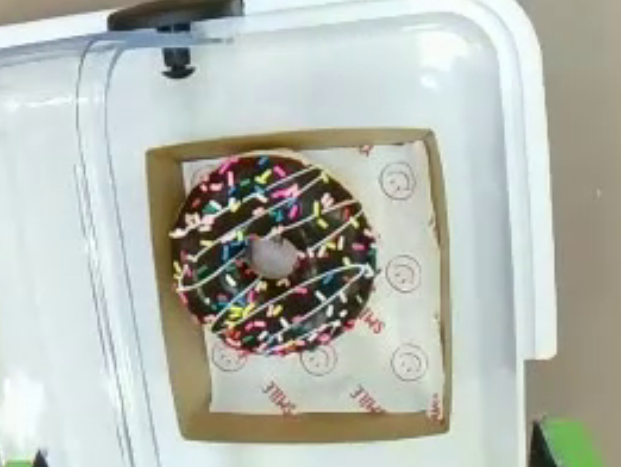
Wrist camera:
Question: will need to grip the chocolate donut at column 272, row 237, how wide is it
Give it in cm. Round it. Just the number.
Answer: 9

